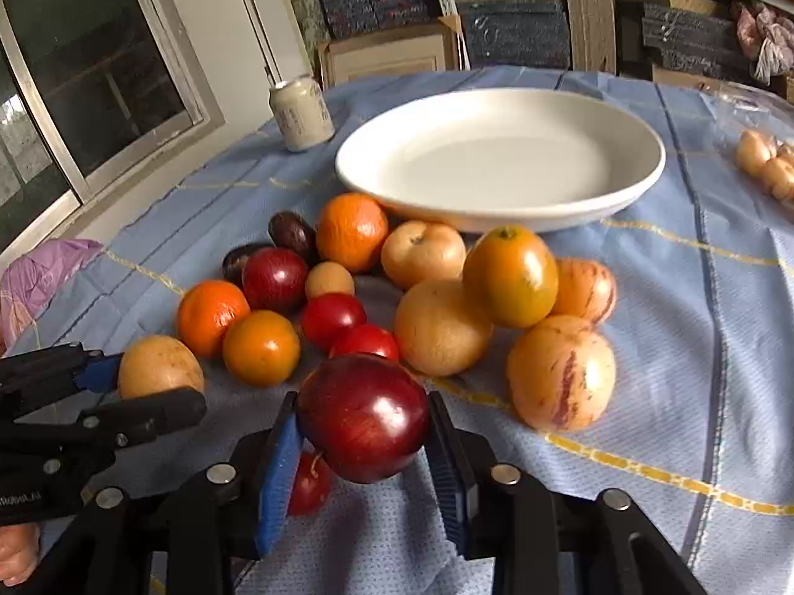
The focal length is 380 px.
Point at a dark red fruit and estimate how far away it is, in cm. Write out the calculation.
Position in the image: (276, 274)
Edges: (241, 276), (304, 282)
Span in the image = √((304 − 241)² + (282 − 276)²) = 63 px
True span ≈ 3.7 cm
Depth = focal length × true span / span in the image = 380 × 3.7 / 63 = 22.3 cm
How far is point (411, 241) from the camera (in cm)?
19.7
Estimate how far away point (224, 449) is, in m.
0.168
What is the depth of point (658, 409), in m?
0.118
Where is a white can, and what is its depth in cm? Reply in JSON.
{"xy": [297, 102], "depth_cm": 38.9}
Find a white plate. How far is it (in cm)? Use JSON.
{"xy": [471, 160], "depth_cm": 29.1}
